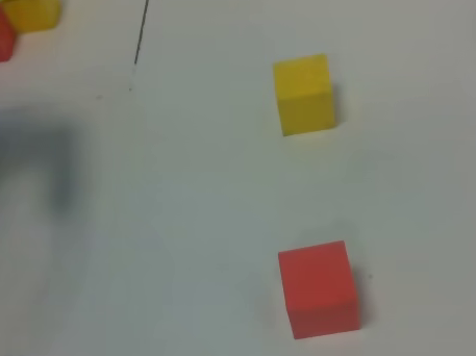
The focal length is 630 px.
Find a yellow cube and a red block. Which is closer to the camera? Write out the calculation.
Yellow cube: pixel (304, 91), depth ~ 45.6 cm
Red block: pixel (318, 283), depth ~ 36.7 cm
Compare the depths: 36.7 < 45.6
Closer: red block
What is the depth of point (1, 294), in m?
0.438
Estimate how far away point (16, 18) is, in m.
0.612
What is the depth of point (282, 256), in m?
0.382
